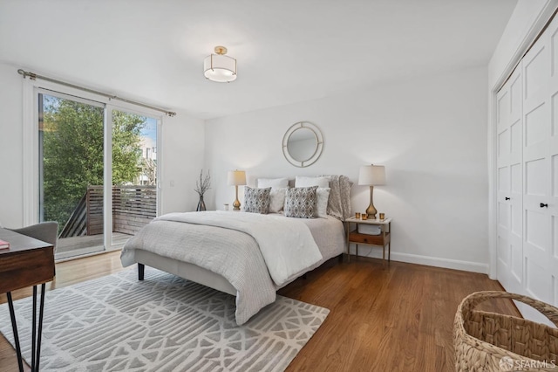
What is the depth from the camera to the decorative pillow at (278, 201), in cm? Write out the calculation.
Edge pixels: (279, 187), (274, 213)
Actual size across the line of sight ≈ 39.2 cm
Size in the image = √((279 - 274)² + (213 - 187)²) = 26 px
Focal length ≈ 250 px
Depth = focal length · actual size / size in the image = 250 · 39.2 / 26 = 376.9 cm
